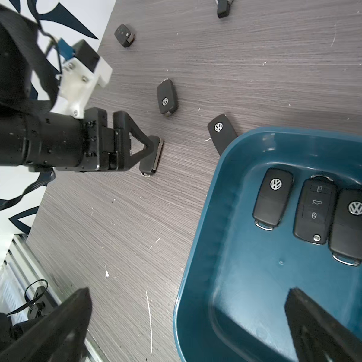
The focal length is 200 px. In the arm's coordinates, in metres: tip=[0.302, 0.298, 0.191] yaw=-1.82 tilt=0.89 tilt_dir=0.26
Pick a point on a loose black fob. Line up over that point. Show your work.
Loose black fob: pixel (222, 132)
Going straight down, the gripper lands at: (272, 267)
Offset right in the image ≈ -0.051 m
Offset up in the image ≈ 0.172 m
Image right, in the arm's axes = (cos(yaw), sin(yaw)) = (cos(-1.82), sin(-1.82)) = (-0.247, -0.969)
Image up, in the arm's axes = (-sin(yaw), cos(yaw)) = (0.969, -0.247)
Move = offset right × image right + offset up × image up = -0.051 × (-0.247, -0.969) + 0.172 × (0.969, -0.247) = (0.179, 0.007) m
Goal = tip + move = (0.302, 0.298) + (0.179, 0.007) = (0.481, 0.305) m
Distance to move = √(0.179² + 0.007²) = 0.179 m
Lined up to begin with (within 0.02 m)? 0.179 ≥ 0.02, so no
